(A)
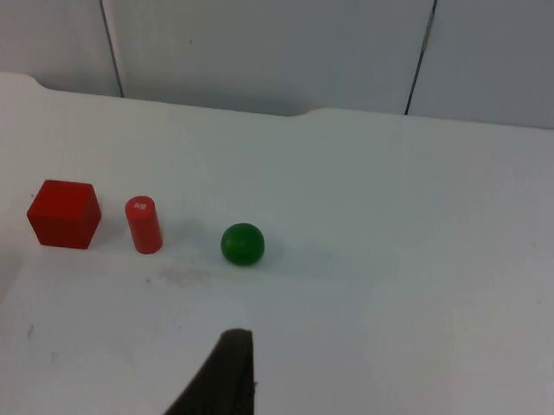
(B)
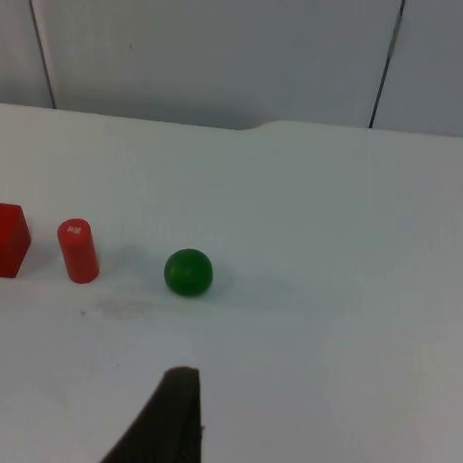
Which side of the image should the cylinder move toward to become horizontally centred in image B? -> right
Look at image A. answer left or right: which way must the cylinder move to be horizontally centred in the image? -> right
